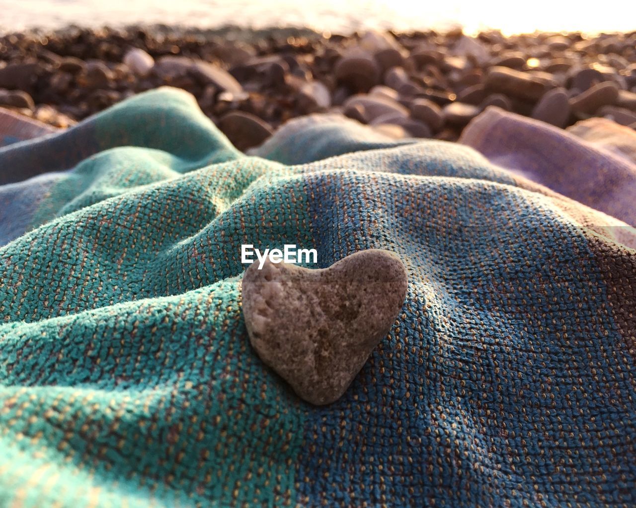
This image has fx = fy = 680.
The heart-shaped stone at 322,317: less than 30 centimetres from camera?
Yes.
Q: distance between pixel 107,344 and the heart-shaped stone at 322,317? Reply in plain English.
The segment joining pixel 107,344 and the heart-shaped stone at 322,317 has a length of 53 millimetres.
